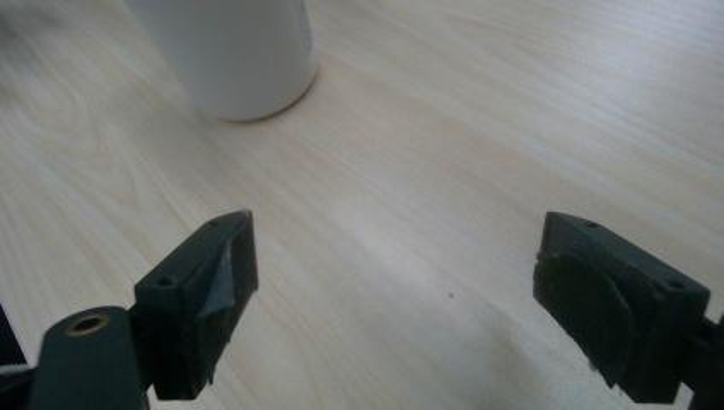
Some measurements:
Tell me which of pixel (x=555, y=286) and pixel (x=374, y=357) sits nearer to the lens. pixel (x=555, y=286)
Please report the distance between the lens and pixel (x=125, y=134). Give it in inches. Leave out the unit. 8.0
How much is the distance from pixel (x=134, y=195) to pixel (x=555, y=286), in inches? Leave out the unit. 7.2
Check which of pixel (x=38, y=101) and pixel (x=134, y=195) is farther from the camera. pixel (x=38, y=101)
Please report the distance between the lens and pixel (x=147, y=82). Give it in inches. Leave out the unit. 8.8
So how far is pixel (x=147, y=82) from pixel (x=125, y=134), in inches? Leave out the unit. 1.6
